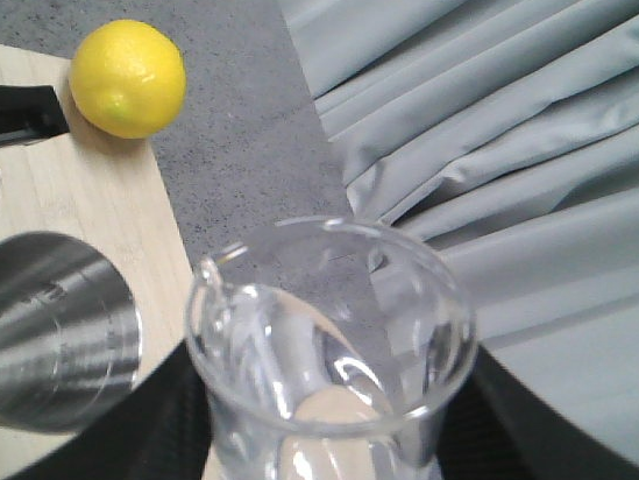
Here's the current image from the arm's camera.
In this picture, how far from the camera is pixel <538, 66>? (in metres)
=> Estimated at 0.593 m.
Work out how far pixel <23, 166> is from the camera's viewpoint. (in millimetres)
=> 310 mm, roughly.
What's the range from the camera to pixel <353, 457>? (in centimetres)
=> Roughly 9.5 cm.
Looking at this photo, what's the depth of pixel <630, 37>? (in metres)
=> 0.535 m.
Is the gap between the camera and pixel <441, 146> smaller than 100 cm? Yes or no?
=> yes
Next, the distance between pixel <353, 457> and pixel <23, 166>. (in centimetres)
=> That's roughly 28.1 cm.
